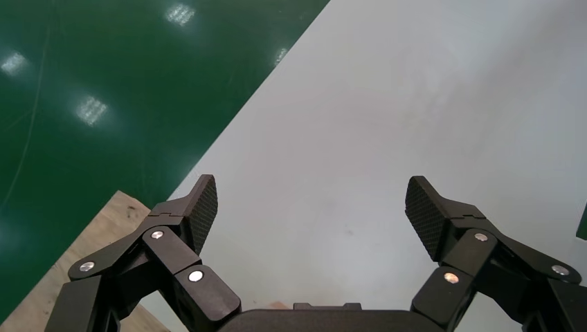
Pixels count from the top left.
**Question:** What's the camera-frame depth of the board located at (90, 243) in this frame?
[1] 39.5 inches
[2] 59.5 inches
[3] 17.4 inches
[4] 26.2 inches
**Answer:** 3

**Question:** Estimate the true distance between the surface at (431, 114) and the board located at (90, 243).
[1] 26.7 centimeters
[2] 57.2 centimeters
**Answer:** 2

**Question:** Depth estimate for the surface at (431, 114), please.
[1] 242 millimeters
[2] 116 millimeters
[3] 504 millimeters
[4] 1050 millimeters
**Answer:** 3

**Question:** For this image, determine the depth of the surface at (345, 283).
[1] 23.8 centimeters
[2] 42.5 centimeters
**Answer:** 2

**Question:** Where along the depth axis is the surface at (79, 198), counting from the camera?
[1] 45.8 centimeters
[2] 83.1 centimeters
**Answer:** 1

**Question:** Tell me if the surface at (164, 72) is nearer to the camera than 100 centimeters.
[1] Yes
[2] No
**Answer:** 1

